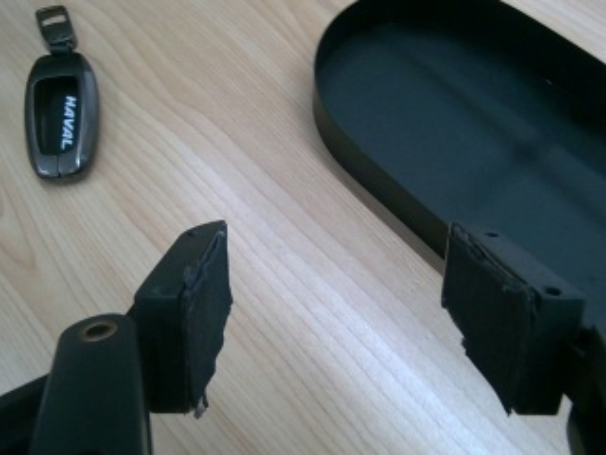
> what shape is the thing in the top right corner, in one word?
oval
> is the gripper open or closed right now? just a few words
open, with nothing held
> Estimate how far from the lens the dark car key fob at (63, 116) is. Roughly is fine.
About 24 cm
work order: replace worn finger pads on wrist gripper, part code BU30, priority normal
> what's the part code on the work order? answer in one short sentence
the part code is BU30.
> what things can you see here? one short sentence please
there's a haval key fob and a black tray on a wooden surface, with two black gripper fingers in front.
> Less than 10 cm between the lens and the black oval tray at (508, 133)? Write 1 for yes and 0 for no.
0
